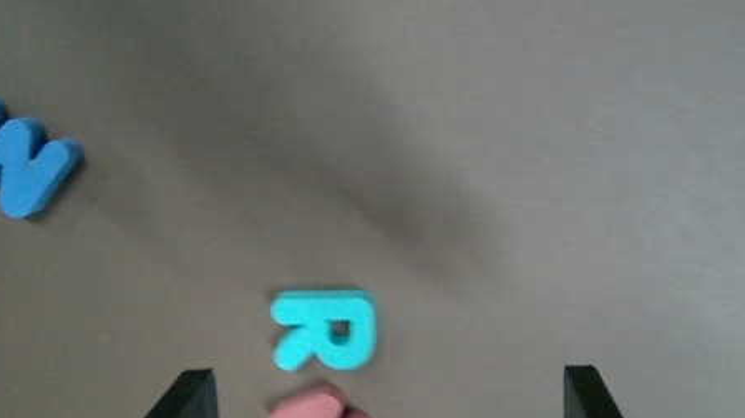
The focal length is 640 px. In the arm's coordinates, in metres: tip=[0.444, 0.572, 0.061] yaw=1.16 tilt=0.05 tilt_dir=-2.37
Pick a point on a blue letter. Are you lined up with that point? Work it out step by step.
Blue letter: at (0, 153)
Where the gripper would land: (408, 302)
Offset right in the picture: about -0.137 m
Offset up in the picture: about 0.054 m
Picture right, in the arm's axes = (cos(yaw), sin(yaw)) = (cos(1.16), sin(1.16)) = (0.399, 0.917)
Picture up, in the arm's axes = (-sin(yaw), cos(yaw)) = (-0.917, 0.399)
Move = offset right * picture right + offset up * picture up = -0.137 * (0.399, 0.917) + 0.054 * (-0.917, 0.399) = (-0.104, -0.104) m
New position = tip + move = (0.444, 0.572) + (-0.104, -0.104) = (0.340, 0.468) m
Distance to move = sqrt((-0.104)^2 + (-0.104)^2) = 0.147 m
Lined up (within 0.02 m)? 0.147 >= 0.02, so no
